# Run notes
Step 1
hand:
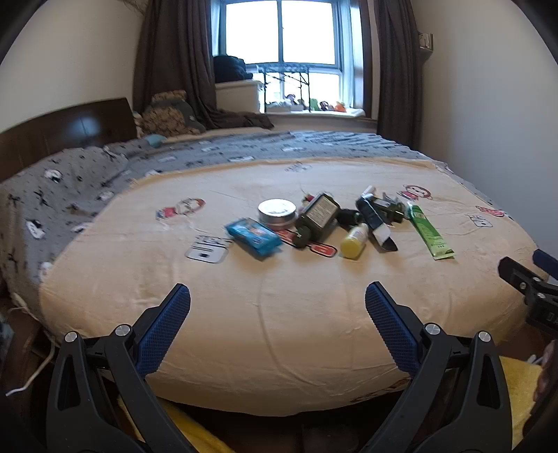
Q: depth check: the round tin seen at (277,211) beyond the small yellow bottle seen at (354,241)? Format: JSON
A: {"answer": true}
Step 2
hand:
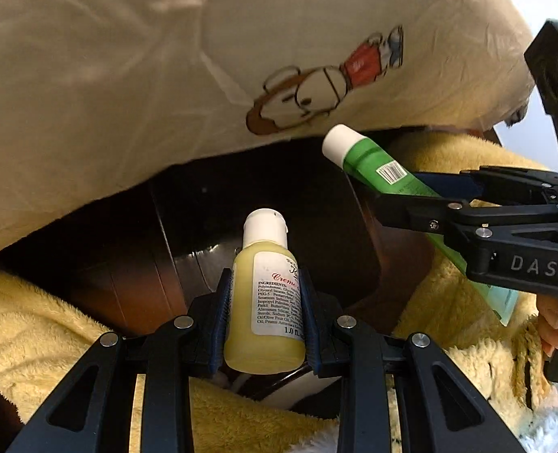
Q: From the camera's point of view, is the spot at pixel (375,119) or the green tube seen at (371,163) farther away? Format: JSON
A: {"answer": "spot at pixel (375,119)"}
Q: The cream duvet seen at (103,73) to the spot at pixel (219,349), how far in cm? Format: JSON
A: {"answer_cm": 11.0}
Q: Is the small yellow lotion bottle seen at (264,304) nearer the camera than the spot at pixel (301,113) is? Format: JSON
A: {"answer": true}
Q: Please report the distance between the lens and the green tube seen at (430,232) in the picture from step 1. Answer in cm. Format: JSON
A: {"answer_cm": 31.7}
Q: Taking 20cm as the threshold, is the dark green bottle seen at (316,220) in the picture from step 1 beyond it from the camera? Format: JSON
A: {"answer": true}
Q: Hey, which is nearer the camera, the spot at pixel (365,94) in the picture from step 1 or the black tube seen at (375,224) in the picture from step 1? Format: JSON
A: {"answer": "black tube seen at (375,224) in the picture from step 1"}
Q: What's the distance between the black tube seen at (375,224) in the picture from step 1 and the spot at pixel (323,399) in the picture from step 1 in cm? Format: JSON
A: {"answer_cm": 27.3}
